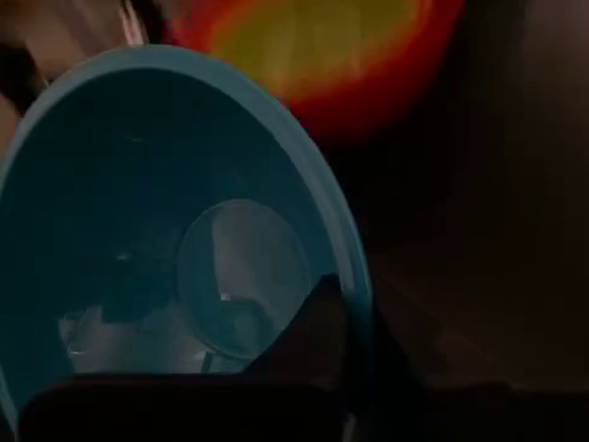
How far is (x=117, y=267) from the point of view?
0.16 metres

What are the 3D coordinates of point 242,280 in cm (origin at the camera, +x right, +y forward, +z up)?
(-1.9, 15.0, -2.2)

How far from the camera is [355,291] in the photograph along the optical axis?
87 mm

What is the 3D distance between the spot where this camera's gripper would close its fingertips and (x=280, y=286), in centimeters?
4.0

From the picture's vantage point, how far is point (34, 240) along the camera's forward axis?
151 millimetres

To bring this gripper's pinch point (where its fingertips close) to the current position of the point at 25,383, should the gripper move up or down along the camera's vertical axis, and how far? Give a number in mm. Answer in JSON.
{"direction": "down", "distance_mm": 38}

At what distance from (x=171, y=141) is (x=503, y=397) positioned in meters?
0.13

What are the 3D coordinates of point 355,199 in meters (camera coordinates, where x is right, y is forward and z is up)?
(0.048, 0.310, 0.017)

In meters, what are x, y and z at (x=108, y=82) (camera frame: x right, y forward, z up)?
(-0.054, 0.118, 0.040)

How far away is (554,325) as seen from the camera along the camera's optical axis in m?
0.21

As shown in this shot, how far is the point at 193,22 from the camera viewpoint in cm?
35.8

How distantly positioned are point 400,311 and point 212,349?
9.6cm

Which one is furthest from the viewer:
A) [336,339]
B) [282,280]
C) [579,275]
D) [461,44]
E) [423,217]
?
[461,44]

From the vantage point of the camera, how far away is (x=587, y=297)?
0.708 feet

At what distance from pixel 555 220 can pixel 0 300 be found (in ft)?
0.95

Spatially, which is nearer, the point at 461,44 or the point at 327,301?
the point at 327,301

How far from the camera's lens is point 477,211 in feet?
0.88

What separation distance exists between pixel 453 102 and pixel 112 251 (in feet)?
0.96

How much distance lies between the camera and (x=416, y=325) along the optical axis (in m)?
0.07

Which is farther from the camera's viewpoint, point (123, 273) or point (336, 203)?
point (123, 273)

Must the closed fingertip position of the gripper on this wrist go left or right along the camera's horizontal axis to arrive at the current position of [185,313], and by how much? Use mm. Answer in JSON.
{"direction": "left", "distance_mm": 58}

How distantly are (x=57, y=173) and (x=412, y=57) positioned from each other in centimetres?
21.2

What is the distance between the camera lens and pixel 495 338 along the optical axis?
22.0 cm

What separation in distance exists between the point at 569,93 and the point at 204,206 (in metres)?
0.30

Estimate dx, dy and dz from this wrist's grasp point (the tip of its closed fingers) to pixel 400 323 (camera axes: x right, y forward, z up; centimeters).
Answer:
(0.5, -3.4, 0.0)

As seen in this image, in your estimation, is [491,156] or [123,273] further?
[491,156]

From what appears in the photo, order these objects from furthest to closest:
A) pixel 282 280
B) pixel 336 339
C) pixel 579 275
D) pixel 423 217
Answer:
pixel 423 217
pixel 579 275
pixel 282 280
pixel 336 339
